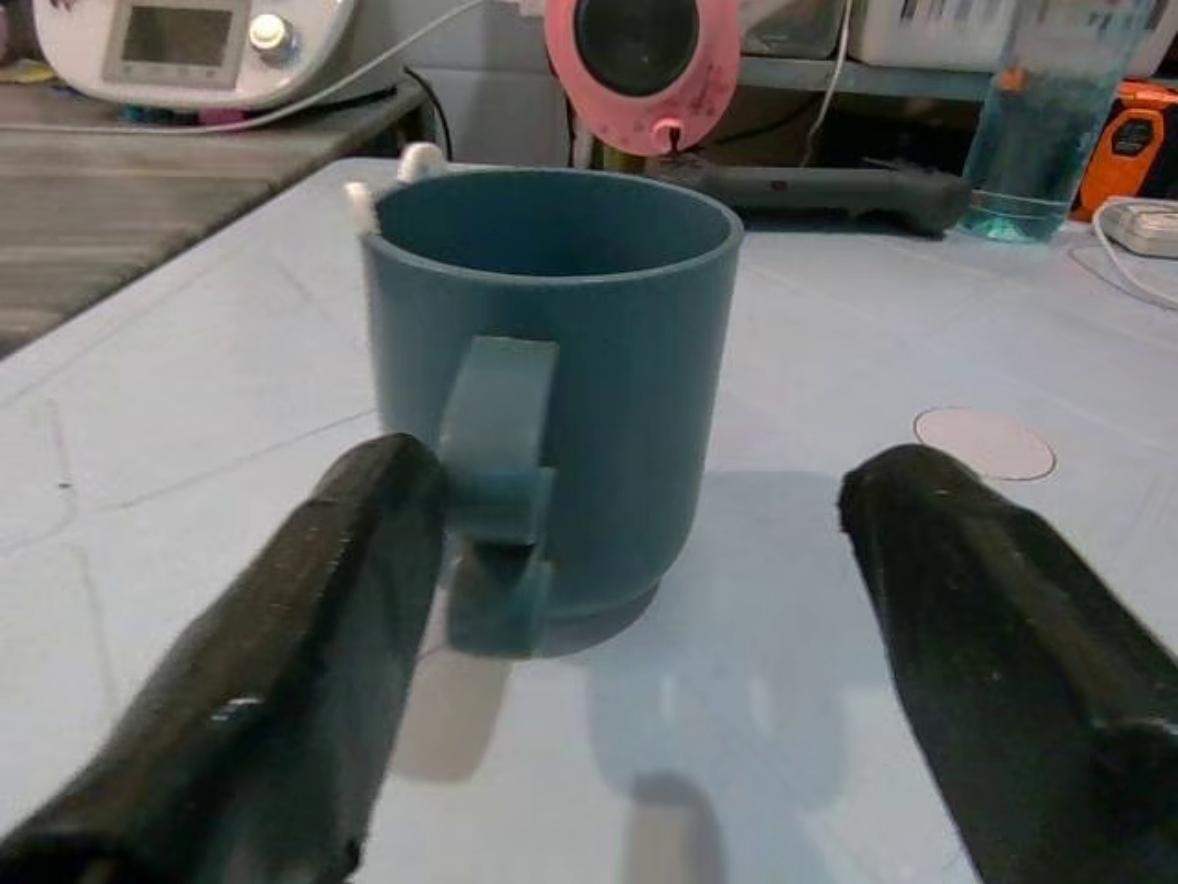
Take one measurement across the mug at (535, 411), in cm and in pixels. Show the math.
Physical size ≈ 7.1 cm
Opposite edges: (378, 392), (709, 433)
Size in the image = sqrt((709 - 378)^2 + (433 - 392)^2) = 334 px
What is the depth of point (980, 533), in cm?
7.4
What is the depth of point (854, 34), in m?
0.537
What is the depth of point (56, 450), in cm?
22.9
